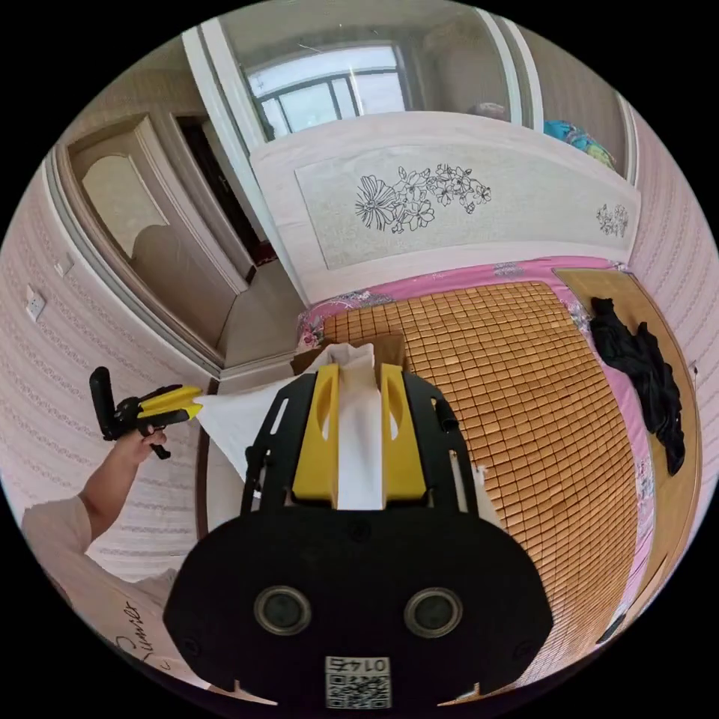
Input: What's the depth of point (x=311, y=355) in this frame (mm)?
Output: 381 mm
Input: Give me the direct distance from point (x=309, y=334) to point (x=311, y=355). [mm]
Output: 46 mm
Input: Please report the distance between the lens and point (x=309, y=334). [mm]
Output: 398 mm
